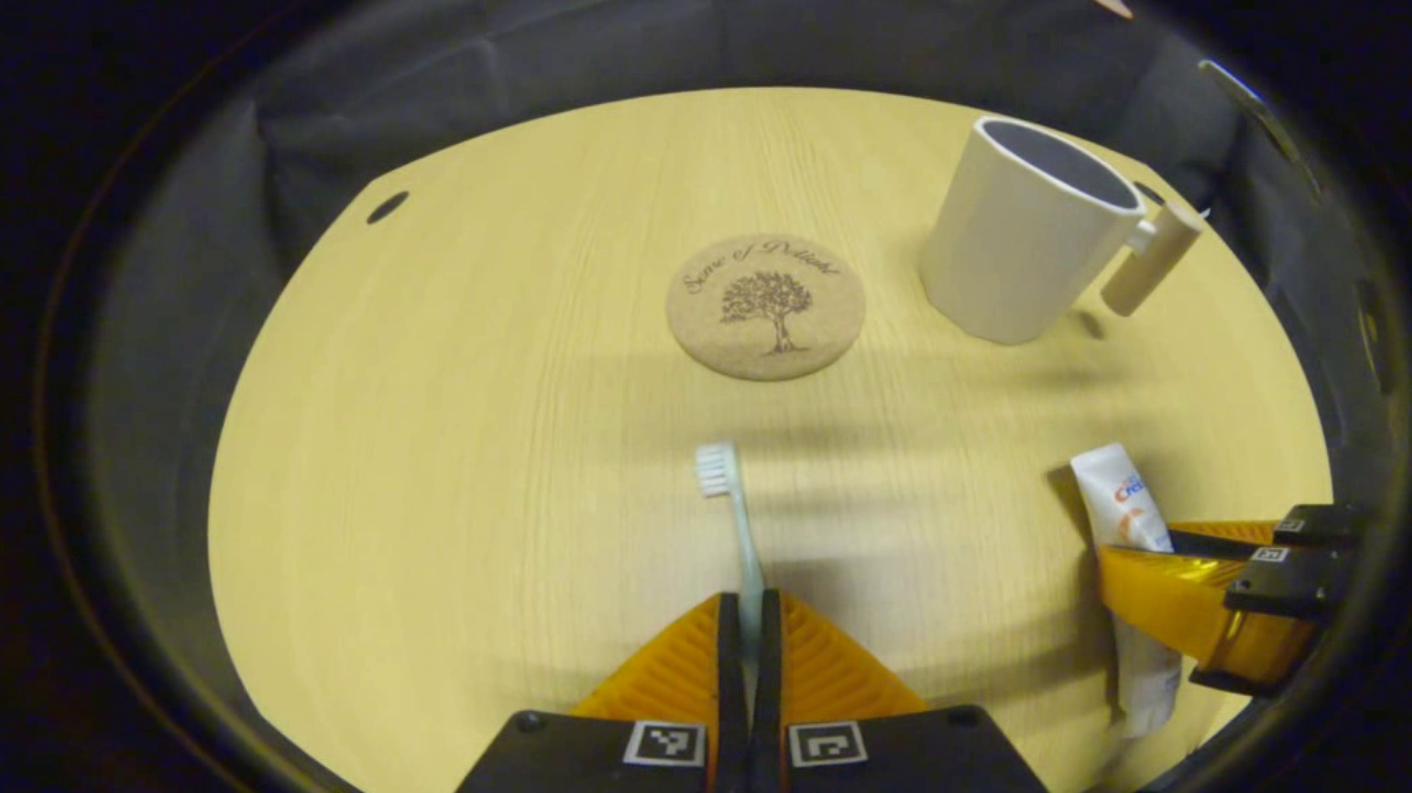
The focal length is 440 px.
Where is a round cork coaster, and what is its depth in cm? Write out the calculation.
Position in the image: (765, 303)
Edge pixels: (668, 307), (864, 307)
Apparent size = 864 - 668 = 196 px
True size ≈ 9.0 cm
Depth = focal length × true size / apparent size = 440 × 9.0 / 196 = 20.2 cm
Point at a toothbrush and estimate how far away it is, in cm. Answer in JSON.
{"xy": [716, 458], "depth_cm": 16.7}
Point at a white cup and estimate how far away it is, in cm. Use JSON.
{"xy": [1045, 211], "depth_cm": 10.8}
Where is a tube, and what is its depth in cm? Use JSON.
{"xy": [1106, 474], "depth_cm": 13.4}
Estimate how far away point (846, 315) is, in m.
0.19
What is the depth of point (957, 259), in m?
0.16
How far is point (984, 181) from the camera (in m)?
0.12
